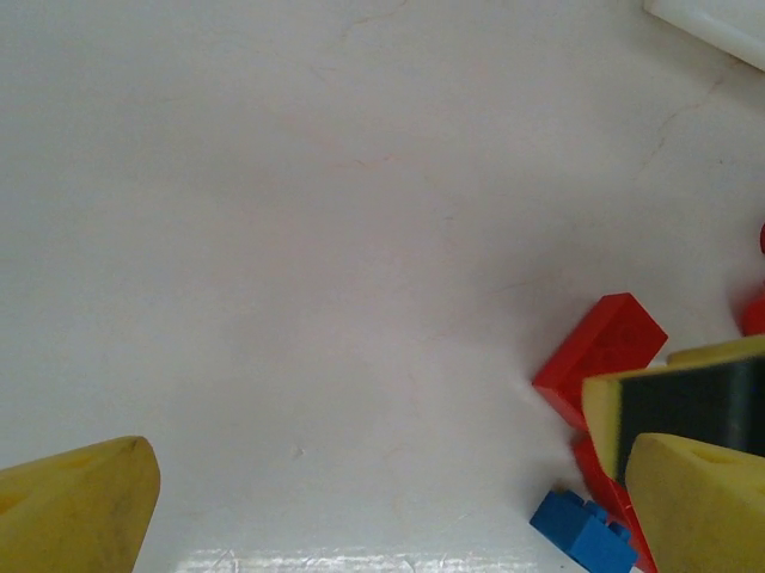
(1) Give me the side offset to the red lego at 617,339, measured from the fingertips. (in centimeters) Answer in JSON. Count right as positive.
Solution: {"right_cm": 11.0}
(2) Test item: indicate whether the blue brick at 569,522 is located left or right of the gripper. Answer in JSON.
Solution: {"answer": "right"}
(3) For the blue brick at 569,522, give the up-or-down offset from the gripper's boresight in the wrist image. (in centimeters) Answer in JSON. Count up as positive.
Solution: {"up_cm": -11.4}
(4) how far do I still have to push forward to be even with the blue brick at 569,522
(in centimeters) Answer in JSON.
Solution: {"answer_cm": 7.3}
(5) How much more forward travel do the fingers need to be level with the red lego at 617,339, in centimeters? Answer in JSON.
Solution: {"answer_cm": 12.3}
